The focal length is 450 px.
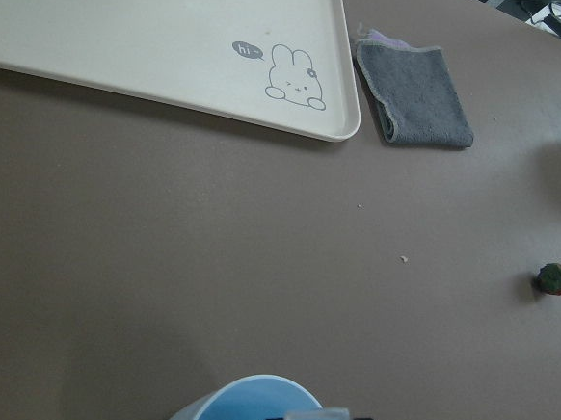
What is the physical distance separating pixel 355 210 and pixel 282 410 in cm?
18.6

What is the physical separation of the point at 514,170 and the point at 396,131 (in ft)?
0.61

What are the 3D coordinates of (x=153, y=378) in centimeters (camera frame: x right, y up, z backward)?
(-7.2, -9.5, -25.6)

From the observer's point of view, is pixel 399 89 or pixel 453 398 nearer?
pixel 453 398

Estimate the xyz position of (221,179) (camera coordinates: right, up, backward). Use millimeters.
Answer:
(-43, 22, -324)

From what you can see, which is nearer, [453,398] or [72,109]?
[72,109]

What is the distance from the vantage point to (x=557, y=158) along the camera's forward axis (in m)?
0.56

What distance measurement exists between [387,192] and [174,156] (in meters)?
0.19

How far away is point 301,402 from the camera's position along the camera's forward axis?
8.37 inches

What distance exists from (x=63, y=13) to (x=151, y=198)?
5.86 inches

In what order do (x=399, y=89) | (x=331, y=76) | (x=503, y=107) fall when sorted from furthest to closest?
(x=503, y=107) → (x=399, y=89) → (x=331, y=76)

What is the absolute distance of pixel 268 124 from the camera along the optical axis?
35.5cm

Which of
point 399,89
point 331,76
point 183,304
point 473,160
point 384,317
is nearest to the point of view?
point 183,304

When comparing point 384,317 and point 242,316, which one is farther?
point 384,317

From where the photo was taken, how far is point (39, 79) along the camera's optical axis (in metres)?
0.29

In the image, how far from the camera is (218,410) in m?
0.24

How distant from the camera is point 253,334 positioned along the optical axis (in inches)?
11.49

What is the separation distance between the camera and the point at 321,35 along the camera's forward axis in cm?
43.5

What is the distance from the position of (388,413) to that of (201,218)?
19.0cm

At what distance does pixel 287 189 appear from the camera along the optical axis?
13.73 inches

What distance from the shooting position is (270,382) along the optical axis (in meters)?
0.21

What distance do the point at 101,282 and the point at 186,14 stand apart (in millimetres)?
228

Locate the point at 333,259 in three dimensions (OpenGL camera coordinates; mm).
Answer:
(40, -38, -343)
